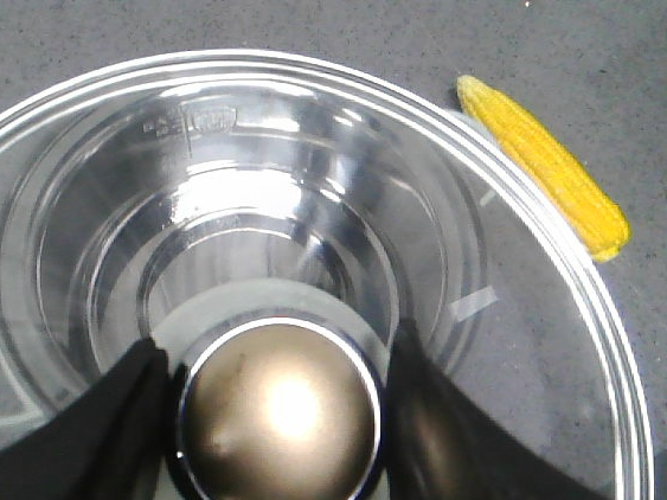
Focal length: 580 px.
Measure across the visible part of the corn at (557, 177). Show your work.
Real size ≈ 18.3 cm
Edges: (469, 76), (620, 249)
Size in pixels = sqrt((620 - 469)^2 + (249 - 76)^2) = 230 px
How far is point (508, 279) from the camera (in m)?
0.434
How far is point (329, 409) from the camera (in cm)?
10.7
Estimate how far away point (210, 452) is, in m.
0.105
